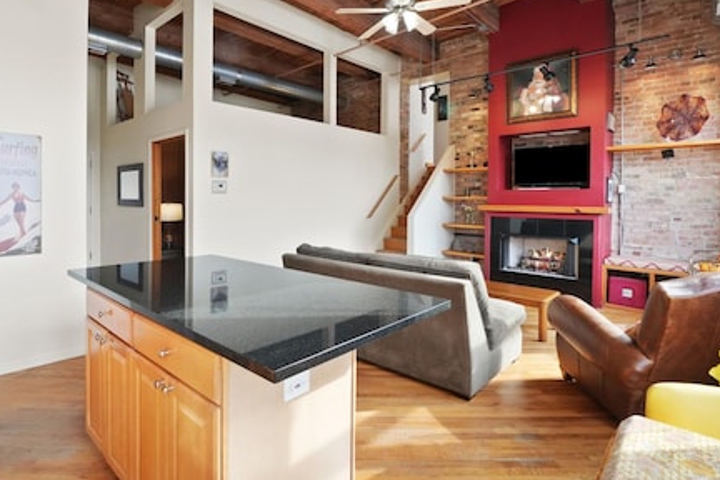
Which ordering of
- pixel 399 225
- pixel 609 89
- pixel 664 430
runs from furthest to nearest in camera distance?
1. pixel 399 225
2. pixel 609 89
3. pixel 664 430

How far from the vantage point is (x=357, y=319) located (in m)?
1.46

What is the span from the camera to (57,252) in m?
3.23

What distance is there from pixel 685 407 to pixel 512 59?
17.9 ft

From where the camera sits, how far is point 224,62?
21.5 ft

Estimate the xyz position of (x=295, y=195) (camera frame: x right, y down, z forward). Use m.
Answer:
(-0.87, -0.60, 5.36)

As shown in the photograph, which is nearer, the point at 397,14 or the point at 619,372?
the point at 619,372

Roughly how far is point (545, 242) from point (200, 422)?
555 cm

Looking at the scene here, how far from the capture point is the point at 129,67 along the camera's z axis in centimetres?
582

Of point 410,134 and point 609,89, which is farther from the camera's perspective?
point 410,134

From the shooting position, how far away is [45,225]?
3.14 metres

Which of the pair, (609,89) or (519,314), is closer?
(519,314)

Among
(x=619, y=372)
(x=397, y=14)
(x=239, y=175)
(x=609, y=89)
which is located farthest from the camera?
(x=609, y=89)

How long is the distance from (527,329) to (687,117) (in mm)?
3196

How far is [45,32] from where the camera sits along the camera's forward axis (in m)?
2.97

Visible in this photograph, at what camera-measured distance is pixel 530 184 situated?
5.95 m

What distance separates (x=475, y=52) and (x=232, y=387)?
22.2 feet

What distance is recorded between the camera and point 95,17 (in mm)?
4755

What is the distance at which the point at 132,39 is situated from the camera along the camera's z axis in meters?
4.72

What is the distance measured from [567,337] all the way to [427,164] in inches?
206

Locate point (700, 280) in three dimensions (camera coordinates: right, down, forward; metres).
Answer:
(1.77, 0.19, 2.54)

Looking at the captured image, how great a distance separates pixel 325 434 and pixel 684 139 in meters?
5.64

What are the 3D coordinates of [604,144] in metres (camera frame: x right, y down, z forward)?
(2.87, -1.19, 5.42)
